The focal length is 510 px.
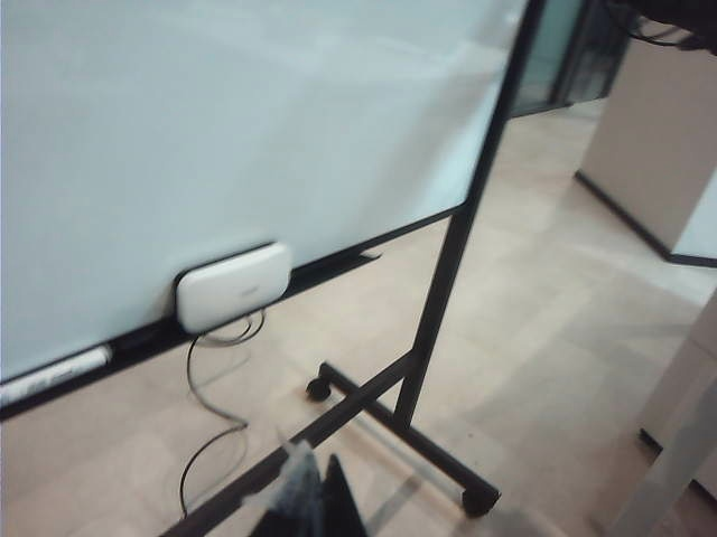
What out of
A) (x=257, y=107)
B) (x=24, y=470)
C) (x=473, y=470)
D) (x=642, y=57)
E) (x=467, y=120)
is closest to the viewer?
(x=257, y=107)

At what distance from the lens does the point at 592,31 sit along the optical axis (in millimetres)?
4606

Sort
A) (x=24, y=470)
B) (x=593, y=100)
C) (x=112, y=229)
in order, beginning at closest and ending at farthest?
(x=112, y=229)
(x=24, y=470)
(x=593, y=100)

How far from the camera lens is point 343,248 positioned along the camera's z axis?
66.8 cm

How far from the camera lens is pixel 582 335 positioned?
181.5 centimetres

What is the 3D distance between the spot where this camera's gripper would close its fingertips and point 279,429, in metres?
1.220

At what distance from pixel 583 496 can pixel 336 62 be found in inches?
45.94

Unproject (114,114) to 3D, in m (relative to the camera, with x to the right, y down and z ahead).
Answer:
(-0.182, -0.111, 0.366)

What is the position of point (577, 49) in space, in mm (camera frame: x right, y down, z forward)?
(1884, -1986, 4604)

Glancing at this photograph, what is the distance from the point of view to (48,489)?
102.4 centimetres

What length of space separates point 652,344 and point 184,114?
188.7 cm

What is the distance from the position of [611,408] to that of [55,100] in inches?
62.07

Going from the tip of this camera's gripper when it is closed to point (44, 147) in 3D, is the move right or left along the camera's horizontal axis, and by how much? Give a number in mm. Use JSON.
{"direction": "left", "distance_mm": 207}

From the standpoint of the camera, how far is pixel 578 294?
2.066 metres

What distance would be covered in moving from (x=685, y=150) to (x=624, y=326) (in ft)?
3.529

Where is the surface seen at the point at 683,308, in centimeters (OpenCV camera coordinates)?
(129.9, 15.8, 210.4)

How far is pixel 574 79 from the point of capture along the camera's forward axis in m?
4.805

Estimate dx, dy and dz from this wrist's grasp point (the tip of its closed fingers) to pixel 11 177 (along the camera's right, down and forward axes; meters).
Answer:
(-0.224, -0.099, 0.239)

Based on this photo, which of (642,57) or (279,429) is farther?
(642,57)

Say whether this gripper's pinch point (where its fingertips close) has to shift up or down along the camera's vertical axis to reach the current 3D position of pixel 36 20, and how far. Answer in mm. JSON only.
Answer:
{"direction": "up", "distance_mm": 188}

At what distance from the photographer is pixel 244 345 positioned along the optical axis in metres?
1.482

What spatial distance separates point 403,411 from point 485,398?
387 millimetres

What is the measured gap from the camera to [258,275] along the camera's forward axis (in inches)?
20.38

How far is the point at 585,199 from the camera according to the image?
3071 millimetres

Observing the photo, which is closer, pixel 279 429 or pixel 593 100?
pixel 279 429

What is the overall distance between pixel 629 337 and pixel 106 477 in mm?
1692

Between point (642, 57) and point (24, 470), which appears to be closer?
point (24, 470)
